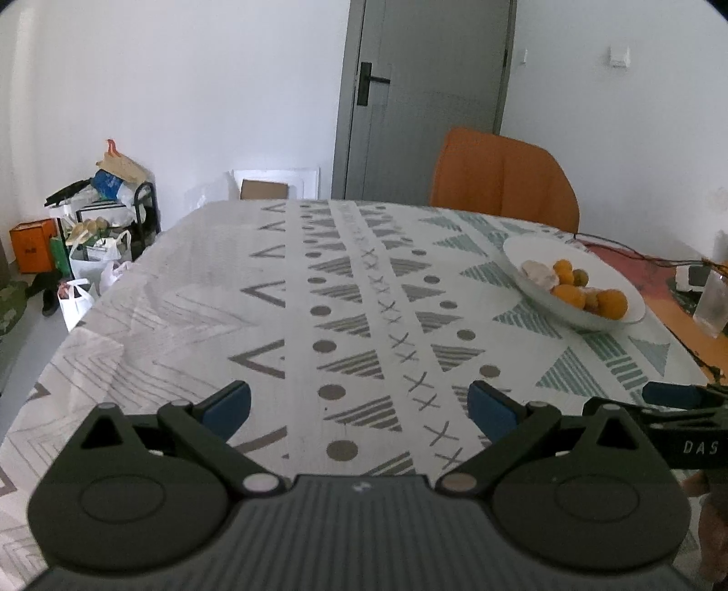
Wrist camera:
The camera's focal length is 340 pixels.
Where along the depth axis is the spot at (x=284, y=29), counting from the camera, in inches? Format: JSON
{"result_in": 47}
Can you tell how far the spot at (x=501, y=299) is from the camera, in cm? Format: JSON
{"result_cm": 34}
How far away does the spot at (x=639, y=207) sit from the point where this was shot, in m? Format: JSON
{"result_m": 0.76}
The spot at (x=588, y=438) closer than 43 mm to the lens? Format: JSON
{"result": false}
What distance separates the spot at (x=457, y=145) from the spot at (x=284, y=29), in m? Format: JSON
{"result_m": 1.18}
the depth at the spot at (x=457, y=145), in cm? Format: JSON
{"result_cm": 74}
